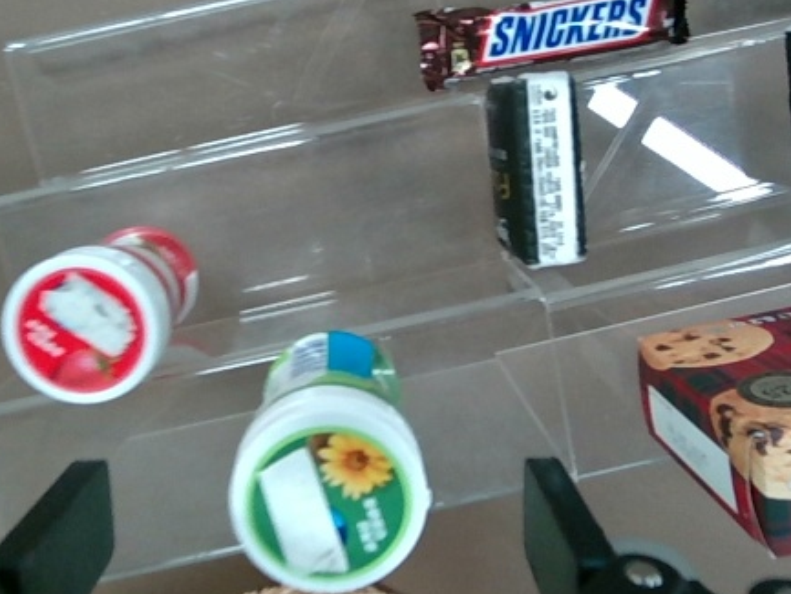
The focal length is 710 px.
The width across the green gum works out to 53 mm.
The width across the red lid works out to 57 mm.
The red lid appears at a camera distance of 244 mm.
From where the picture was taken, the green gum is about 189 mm away.
